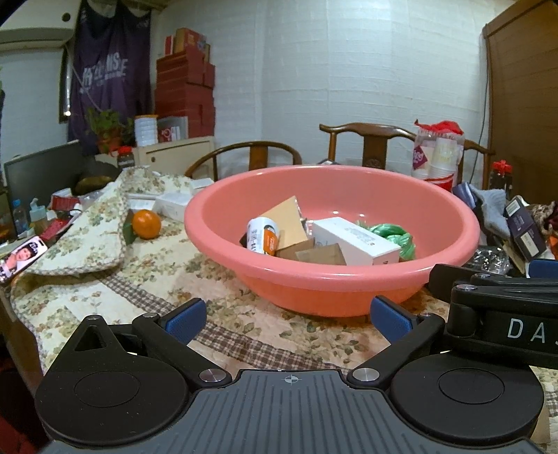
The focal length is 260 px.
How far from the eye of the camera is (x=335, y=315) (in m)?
0.233

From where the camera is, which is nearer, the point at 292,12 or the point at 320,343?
the point at 320,343

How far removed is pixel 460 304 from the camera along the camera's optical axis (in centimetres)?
7.1

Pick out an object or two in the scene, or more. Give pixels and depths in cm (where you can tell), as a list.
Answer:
- phone (20, 257)
- white box (356, 240): 27.0 cm
- pink basin (335, 278): 16.3 cm
- white-and-orange tube (261, 238): 29.5 cm

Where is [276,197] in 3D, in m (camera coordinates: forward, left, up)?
(0.444, 0.022, 0.066)

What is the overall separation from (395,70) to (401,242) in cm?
134.6

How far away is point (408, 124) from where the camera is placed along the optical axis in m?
1.261

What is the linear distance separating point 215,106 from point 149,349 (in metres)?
1.803

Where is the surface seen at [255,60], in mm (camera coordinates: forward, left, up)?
(1373, 215, 1114)

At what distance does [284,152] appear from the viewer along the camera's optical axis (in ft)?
4.845

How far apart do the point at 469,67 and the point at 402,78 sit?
0.486 m

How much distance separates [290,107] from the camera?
4.687 feet

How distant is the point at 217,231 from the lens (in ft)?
0.982

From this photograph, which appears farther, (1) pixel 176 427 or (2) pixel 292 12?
(2) pixel 292 12

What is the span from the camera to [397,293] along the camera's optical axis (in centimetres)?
20.6

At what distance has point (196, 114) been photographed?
139.4 cm

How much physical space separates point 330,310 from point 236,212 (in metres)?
0.218

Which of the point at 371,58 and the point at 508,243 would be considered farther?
the point at 371,58
